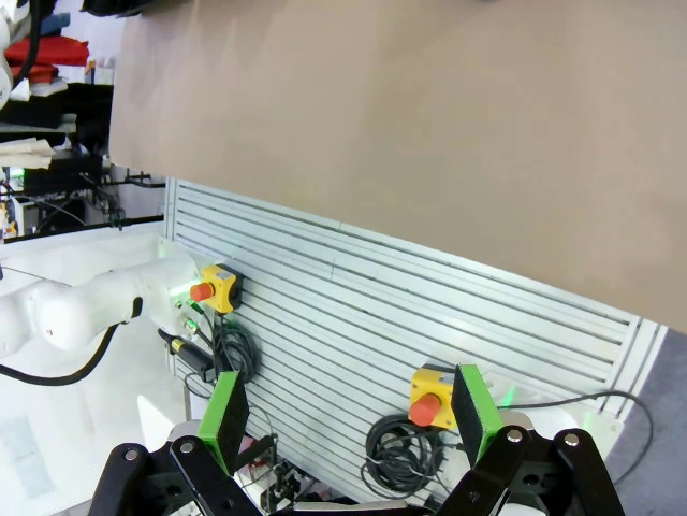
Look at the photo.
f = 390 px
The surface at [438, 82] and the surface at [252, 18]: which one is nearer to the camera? The surface at [438, 82]
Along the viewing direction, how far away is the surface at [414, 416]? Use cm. Roughly 51.2 cm
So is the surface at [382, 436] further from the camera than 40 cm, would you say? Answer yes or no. Yes
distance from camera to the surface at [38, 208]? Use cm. Roughly 248.6 cm
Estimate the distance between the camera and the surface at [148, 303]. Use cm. Roughly 76.8 cm
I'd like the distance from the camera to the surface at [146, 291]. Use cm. Roughly 76.0 cm
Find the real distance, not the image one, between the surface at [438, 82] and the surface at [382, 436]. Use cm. Roughly 57.4 cm
